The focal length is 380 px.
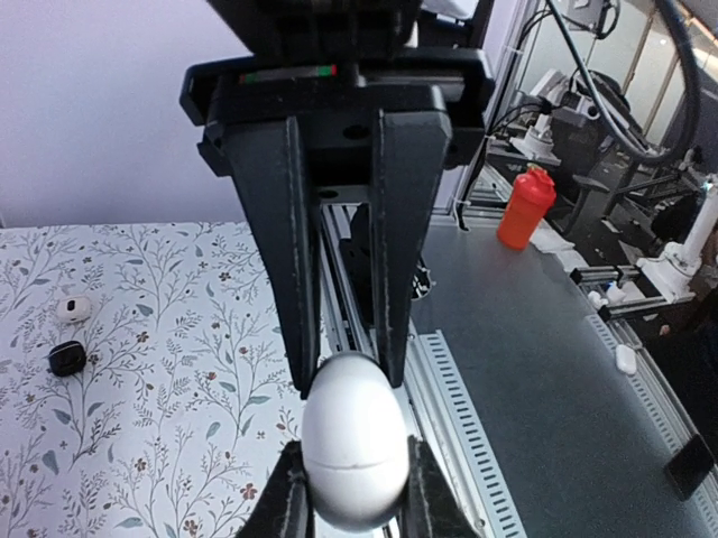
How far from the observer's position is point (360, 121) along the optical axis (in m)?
0.105

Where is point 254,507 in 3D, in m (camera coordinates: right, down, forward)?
(-0.020, 0.047, 0.062)

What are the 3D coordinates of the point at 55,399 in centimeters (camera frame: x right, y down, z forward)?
(-36.8, 16.7, 34.9)

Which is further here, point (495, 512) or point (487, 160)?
point (487, 160)

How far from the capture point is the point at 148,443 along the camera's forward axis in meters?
0.350

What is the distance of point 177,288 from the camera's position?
1.738 feet

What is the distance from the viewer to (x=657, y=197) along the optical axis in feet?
8.433

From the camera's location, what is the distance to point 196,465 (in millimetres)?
347

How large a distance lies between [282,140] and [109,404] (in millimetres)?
432

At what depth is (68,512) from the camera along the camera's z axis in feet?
0.856

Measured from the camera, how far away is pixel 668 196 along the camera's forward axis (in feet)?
7.986

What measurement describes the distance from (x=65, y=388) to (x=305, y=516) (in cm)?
47.3

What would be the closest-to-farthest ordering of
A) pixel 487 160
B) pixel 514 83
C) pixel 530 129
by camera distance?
pixel 514 83, pixel 487 160, pixel 530 129

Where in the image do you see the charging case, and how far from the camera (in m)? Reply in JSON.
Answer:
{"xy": [353, 442], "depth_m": 0.072}

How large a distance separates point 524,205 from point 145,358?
0.711 meters

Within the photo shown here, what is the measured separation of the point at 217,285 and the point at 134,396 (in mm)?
215

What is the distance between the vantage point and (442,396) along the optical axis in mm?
470

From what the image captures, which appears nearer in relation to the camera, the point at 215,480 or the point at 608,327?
the point at 215,480

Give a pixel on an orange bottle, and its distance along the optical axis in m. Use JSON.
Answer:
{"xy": [527, 207], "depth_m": 0.708}
